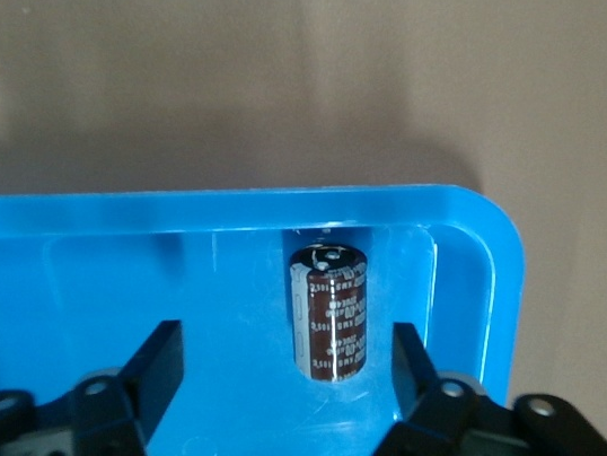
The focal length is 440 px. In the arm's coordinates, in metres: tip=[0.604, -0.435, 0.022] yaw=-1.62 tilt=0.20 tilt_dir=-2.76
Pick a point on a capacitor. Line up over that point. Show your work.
Capacitor: at (333, 309)
Where the gripper would land: (284, 315)
Error right in the picture ≈ 0.017 m
Error up in the picture ≈ 0.018 m
Picture right, in the arm's axes = (cos(yaw), sin(yaw)) = (cos(-1.62), sin(-1.62)) = (-0.049, -0.999)
Picture up, in the arm's axes = (-sin(yaw), cos(yaw)) = (0.999, -0.049)
Move = error right × picture right + error up × picture up = 0.017 × (-0.049, -0.999) + 0.018 × (0.999, -0.049) = (0.017, -0.018) m
Target = tip + move = (0.604, -0.435) + (0.017, -0.018) = (0.621, -0.453) m
Length of the move = √(0.017² + (-0.018)²) = 0.025 m
Lined up already (within 0.02 m)? 0.025 ≥ 0.02, so no
